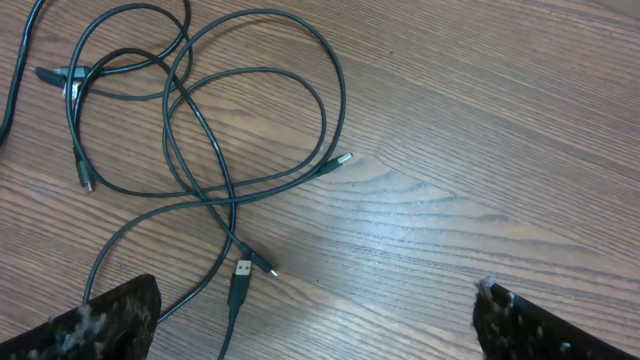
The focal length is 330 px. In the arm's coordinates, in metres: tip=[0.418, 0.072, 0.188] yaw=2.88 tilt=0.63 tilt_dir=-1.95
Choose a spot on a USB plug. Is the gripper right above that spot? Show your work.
USB plug: pixel (241, 272)
Going straight down, the gripper lands at: (300, 255)
Offset right in the picture ~ -0.049 m
Offset up in the picture ~ -0.013 m
Picture right, in the arm's axes = (cos(yaw), sin(yaw)) = (cos(2.88), sin(2.88)) = (-0.966, 0.259)
Picture up, in the arm's axes = (-sin(yaw), cos(yaw)) = (-0.259, -0.966)
Move = offset right * picture right + offset up * picture up = -0.049 * (-0.966, 0.259) + (-0.013) * (-0.259, -0.966) = (0.051, 0.000) m
New position = tip + move = (0.418, 0.072) + (0.051, 0.000) = (0.469, 0.072) m
Distance to move = sqrt(0.051**2 + 0.000**2) = 0.051 m
Lined up (within 0.02 m)? 0.051 >= 0.02, so no
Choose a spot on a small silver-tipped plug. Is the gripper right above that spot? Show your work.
Small silver-tipped plug: pixel (342, 158)
Going straight down, the gripper lands at: (300, 255)
Offset right in the picture ~ 0.036 m
Offset up in the picture ~ 0.087 m
Picture right, in the arm's axes = (cos(yaw), sin(yaw)) = (cos(2.88), sin(2.88)) = (-0.966, 0.259)
Picture up, in the arm's axes = (-sin(yaw), cos(yaw)) = (-0.259, -0.966)
Move = offset right * picture right + offset up * picture up = 0.036 * (-0.966, 0.259) + 0.087 * (-0.259, -0.966) = (-0.057, -0.075) m
New position = tip + move = (0.418, 0.072) + (-0.057, -0.075) = (0.361, -0.003) m
Distance to move = sqrt((-0.057)**2 + (-0.075)**2) = 0.094 m
Lined up (within 0.02 m)? 0.094 >= 0.02, so no
